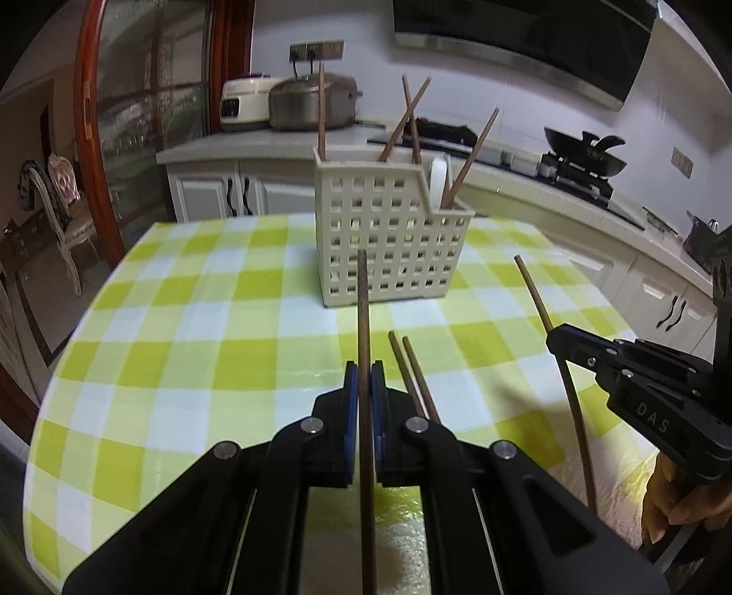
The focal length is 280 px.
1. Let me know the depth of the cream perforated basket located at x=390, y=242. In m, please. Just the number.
0.257
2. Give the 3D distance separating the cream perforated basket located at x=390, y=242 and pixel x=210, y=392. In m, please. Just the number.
0.208
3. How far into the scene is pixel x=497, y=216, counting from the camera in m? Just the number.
0.560
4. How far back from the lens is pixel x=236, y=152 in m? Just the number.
0.644
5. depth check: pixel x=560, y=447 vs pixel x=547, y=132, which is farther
pixel x=547, y=132
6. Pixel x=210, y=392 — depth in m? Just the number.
0.203
